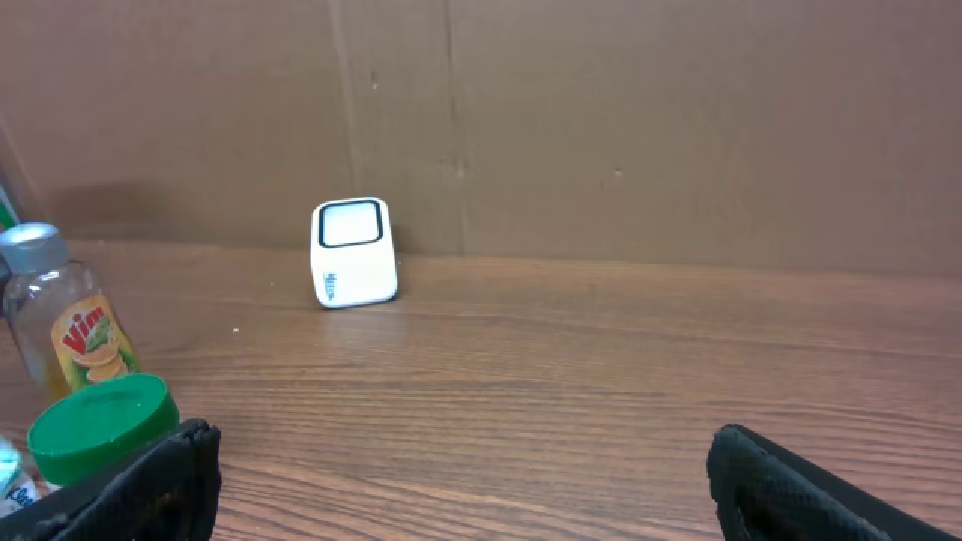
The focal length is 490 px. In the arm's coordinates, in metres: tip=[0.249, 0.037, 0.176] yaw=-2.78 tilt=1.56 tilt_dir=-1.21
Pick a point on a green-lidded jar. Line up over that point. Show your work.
Green-lidded jar: at (117, 414)
Where the gripper would land: below the picture
Offset right in the picture ≈ -0.206 m
Offset up in the picture ≈ 0.136 m
Picture right, in the arm's axes = (cos(yaw), sin(yaw)) = (cos(-2.78), sin(-2.78)) = (-0.935, -0.354)
Picture up, in the arm's axes = (-sin(yaw), cos(yaw)) = (0.354, -0.935)
Move = offset right × picture right + offset up × picture up = -0.206 × (-0.935, -0.354) + 0.136 × (0.354, -0.935) = (0.241, -0.054) m
Goal = tip + move = (0.249, 0.037) + (0.241, -0.054) = (0.490, -0.017) m
Distance to move = √(0.241² + (-0.054)²) = 0.247 m
Already lined up (within 0.02 m)? 0.247 ≥ 0.02, so no
